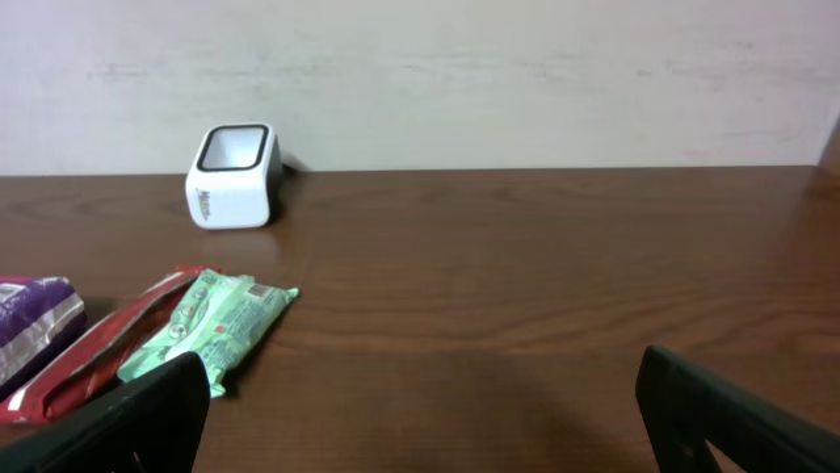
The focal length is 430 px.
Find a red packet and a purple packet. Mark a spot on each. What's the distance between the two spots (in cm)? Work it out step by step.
Red packet: pixel (80, 372), depth: about 27.2 cm
Purple packet: pixel (42, 306), depth: about 30.9 cm
Offset across the image: about 6.8 cm
Depth offset = 30.9 - 27.2 = 3.7 cm
Straight-line distance = sqrt(offset across the image^2 + depth offset^2) = sqrt(6.8^2 + 3.7^2) = 7.7 cm
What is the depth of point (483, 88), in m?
0.55
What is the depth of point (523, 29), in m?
0.51
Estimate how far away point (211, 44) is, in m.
0.53
